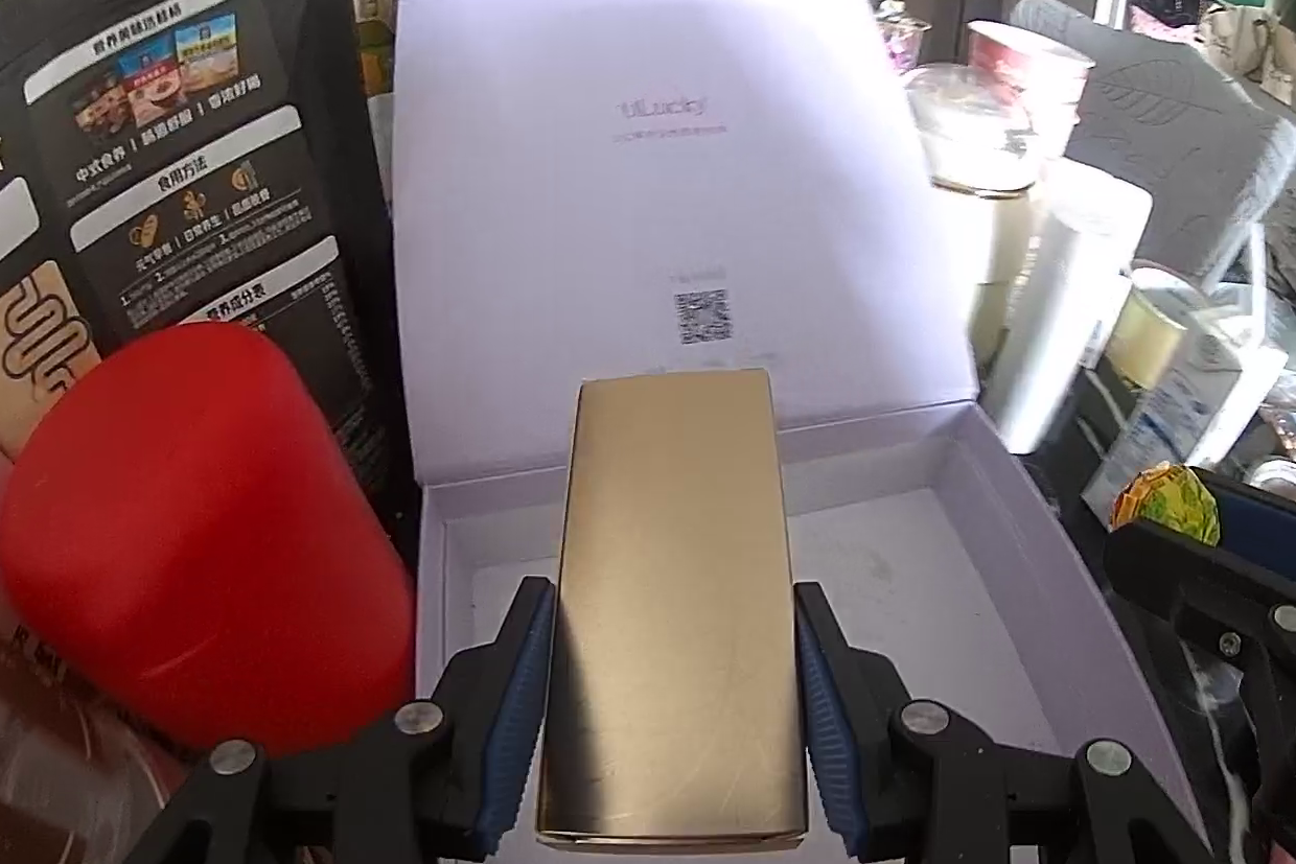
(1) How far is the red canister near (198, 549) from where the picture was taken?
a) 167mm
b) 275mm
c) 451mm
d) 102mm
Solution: d
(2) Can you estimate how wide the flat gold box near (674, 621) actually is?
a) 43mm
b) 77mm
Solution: a
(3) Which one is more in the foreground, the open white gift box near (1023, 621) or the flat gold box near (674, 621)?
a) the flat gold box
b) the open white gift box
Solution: a
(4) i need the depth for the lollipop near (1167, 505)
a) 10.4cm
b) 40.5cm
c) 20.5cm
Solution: a
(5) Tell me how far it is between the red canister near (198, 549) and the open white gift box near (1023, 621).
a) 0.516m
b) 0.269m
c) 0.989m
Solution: b
